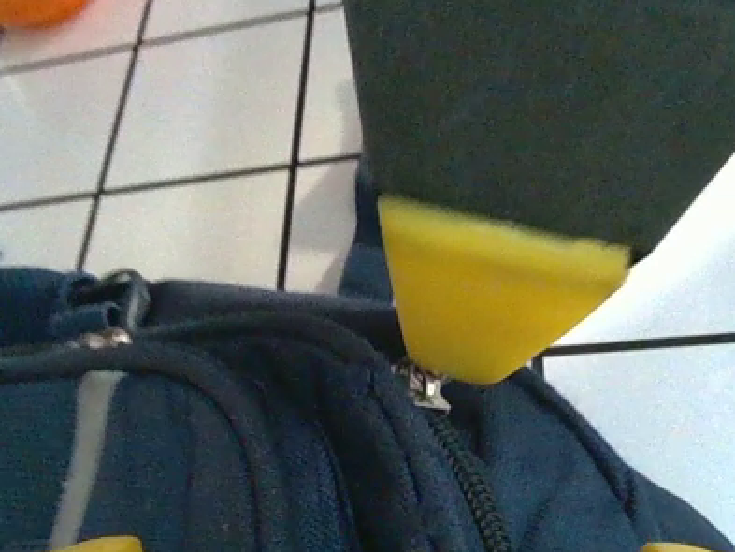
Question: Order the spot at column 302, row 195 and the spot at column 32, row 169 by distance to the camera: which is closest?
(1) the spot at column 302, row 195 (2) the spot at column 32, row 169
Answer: 1

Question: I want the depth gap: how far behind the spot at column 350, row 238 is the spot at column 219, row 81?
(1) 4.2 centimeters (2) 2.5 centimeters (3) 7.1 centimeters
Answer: 3

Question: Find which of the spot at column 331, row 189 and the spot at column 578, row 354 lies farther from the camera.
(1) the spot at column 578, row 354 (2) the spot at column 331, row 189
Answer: 2

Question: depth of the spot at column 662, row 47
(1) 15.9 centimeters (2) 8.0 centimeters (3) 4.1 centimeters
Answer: 2

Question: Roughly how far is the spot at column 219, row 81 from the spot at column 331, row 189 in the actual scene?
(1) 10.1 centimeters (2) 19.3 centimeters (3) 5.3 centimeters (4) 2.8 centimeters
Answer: 1

